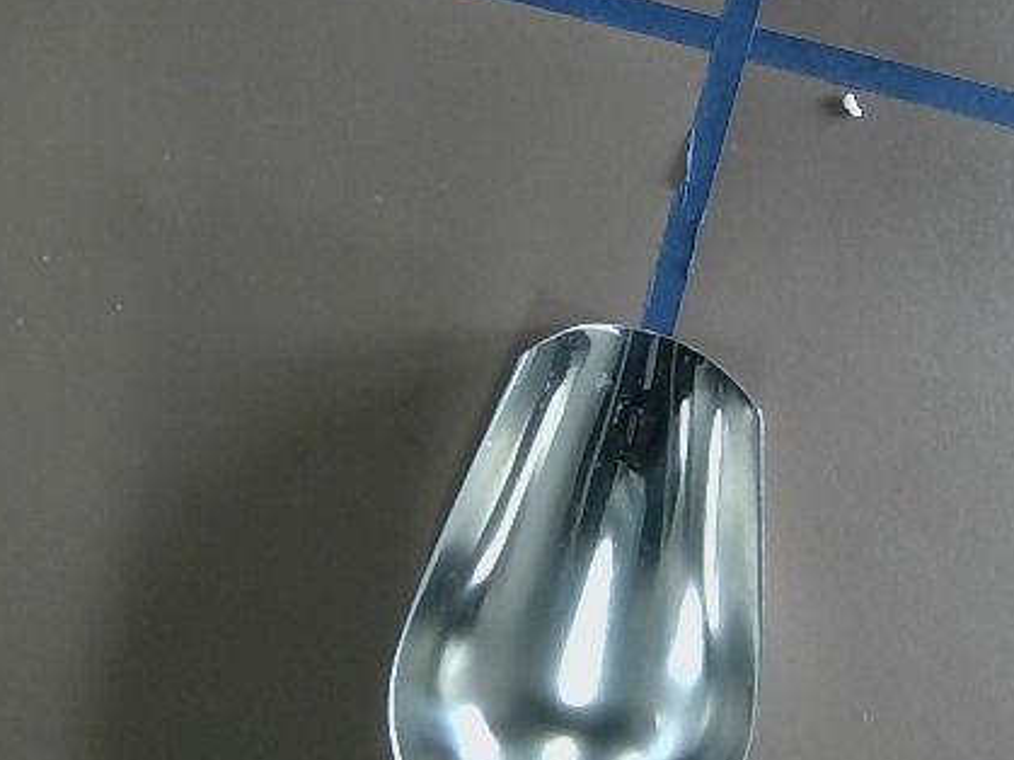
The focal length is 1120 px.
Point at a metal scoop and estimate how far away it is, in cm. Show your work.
Pixel: (572, 707)
Edges: (418, 599), (759, 604)
Apparent size = √((759 − 418)² + (604 − 599)²) = 341 px
True size ≈ 9.7 cm
Distance = focal length × true size / apparent size = 1120 × 9.7 / 341 = 31.9 cm
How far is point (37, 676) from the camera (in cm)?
33.6
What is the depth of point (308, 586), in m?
0.34
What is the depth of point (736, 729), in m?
0.31
